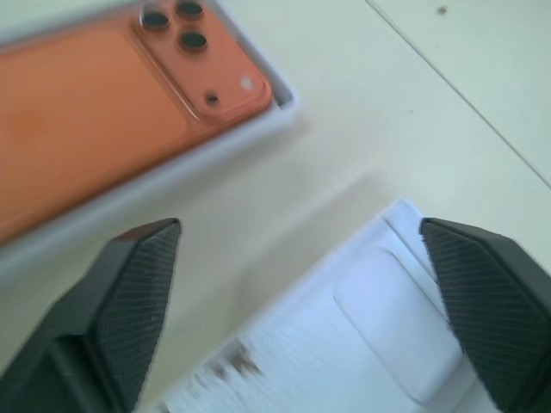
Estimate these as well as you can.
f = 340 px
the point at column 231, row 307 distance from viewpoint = 143 millimetres
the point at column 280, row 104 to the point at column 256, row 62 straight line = 29 millimetres
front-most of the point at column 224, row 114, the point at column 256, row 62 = the point at column 224, row 114
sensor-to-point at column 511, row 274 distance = 65 millimetres
